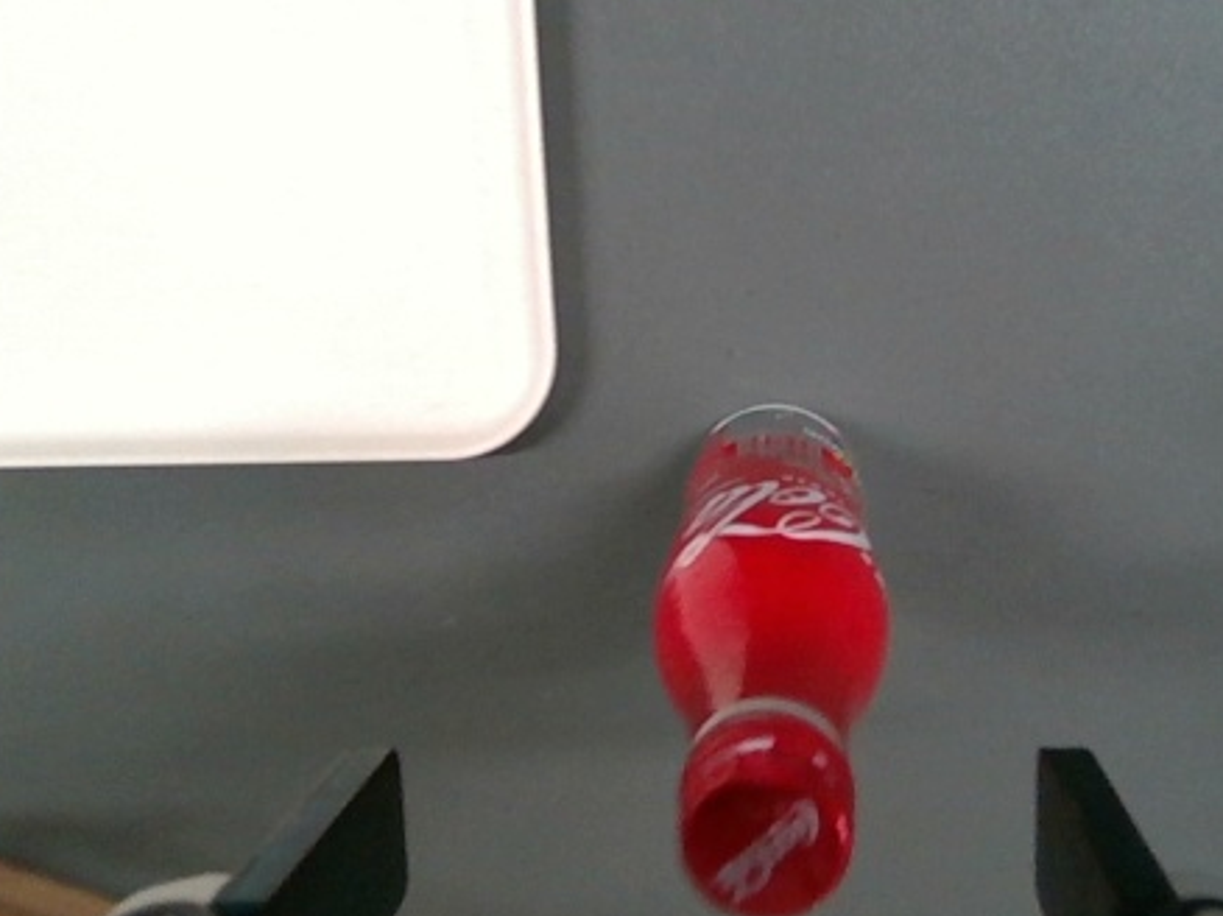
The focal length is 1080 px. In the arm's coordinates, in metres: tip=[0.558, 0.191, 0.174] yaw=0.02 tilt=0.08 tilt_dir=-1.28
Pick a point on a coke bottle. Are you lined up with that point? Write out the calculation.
Coke bottle: pixel (769, 610)
Spot straight below the gripper: (714, 683)
Gap right in the image ≈ 0.010 m
Gap up in the image ≈ 0.002 m
Image right, in the arm's axes = (cos(yaw), sin(yaw)) = (cos(0.02), sin(0.02)) = (1.000, 0.020)
Image up, in the arm's axes = (-sin(yaw), cos(yaw)) = (-0.020, 1.000)
Move = gap right · image right + gap up · image up = 0.010 · (1.000, 0.020) + 0.002 · (-0.020, 1.000) = (0.010, 0.002) m
New position = tip + move = (0.558, 0.191) + (0.010, 0.002) = (0.568, 0.193) m
Length of the move = √(0.010² + 0.002²) = 0.010 m
Lined up (within 0.02 m)? 0.010 < 0.02, so yes
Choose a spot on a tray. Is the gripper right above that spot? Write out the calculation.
Tray: pixel (205, 96)
Spot straight below the gripper: (714, 683)
Gap right in the image ≈ -0.148 m
Gap up in the image ≈ 0.111 m
Image right, in the arm's axes = (cos(yaw), sin(yaw)) = (cos(0.02), sin(0.02)) = (1.000, 0.020)
Image up, in the arm's axes = (-sin(yaw), cos(yaw)) = (-0.020, 1.000)
Move = gap right · image right + gap up · image up = -0.148 · (1.000, 0.020) + 0.111 · (-0.020, 1.000) = (-0.150, 0.108) m
New position = tip + move = (0.558, 0.191) + (-0.150, 0.108) = (0.408, 0.299) m
Length of the move = √((-0.150)² + 0.108²) = 0.185 m
Lined up (within 0.02 m)? 0.185 ≥ 0.02, so no
